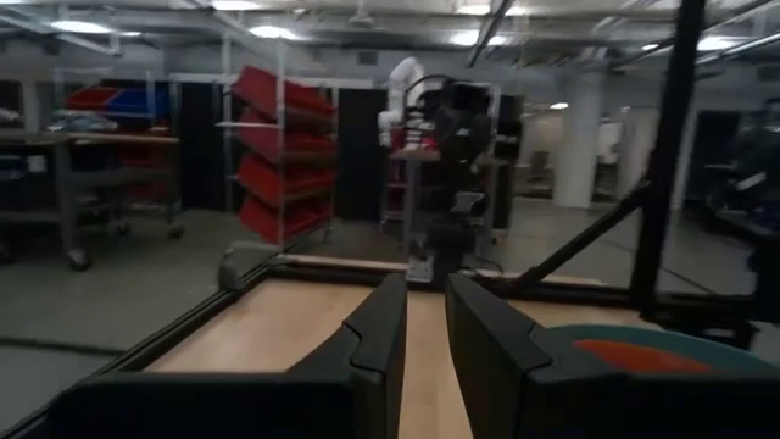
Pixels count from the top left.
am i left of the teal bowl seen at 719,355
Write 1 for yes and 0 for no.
1
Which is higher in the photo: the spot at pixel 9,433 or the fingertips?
the fingertips
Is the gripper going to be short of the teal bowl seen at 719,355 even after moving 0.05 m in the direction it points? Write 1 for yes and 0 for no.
1
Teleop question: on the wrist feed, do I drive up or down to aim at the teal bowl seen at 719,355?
down
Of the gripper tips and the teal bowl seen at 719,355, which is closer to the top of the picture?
the gripper tips
